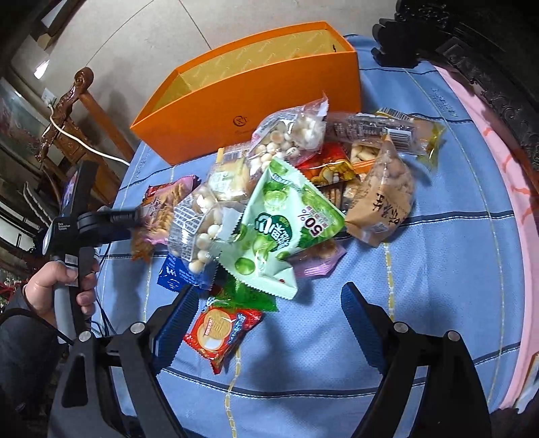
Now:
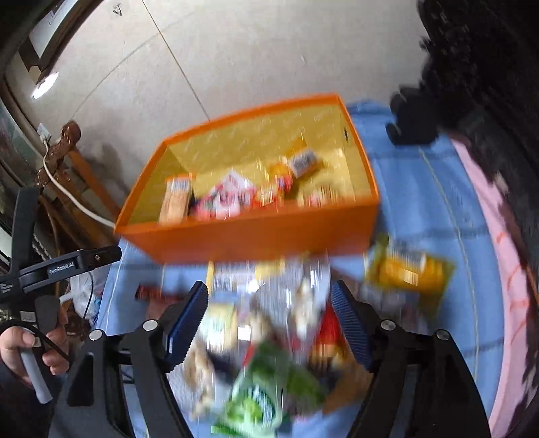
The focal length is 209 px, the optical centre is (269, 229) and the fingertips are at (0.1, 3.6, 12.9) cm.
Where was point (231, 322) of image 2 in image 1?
[242, 171]
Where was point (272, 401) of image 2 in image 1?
[286, 222]
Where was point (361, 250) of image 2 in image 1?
[354, 111]
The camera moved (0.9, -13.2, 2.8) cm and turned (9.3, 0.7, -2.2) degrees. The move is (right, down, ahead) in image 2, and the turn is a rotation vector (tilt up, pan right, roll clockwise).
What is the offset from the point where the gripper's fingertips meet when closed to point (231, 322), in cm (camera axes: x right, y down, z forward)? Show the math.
In image 1: (242, 171)
Lens distortion: too large to triangulate
Depth by eye: about 20.7 cm
Right of the camera: about -4.1 cm
Down from the camera: about 10.1 cm
From the fingertips = (right, down, depth) - fingertips = (-4.1, 10.1, 20.7) - (0.1, 3.6, 12.9) = (-4.2, 6.5, 7.8) cm
Between the fingers? no
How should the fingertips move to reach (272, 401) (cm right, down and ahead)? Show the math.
In image 1: (286, 222)
Lens distortion: too large to triangulate
Depth by eye: about 14.0 cm
Right of the camera: about 0.2 cm
Down from the camera: about 15.5 cm
From the fingertips = (right, down, depth) - fingertips = (0.2, 15.5, 14.0) - (0.1, 3.6, 12.9) = (0.1, 11.9, 1.1) cm
Between the fingers? no
